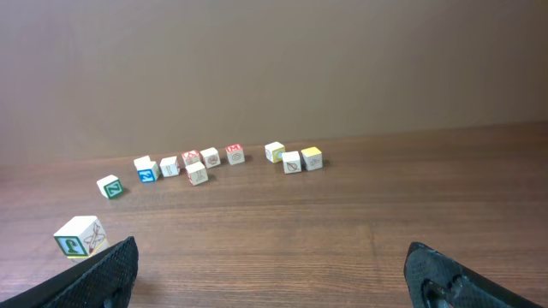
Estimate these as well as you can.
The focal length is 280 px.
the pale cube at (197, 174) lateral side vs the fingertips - left
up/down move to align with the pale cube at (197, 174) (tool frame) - down: 6.9 inches
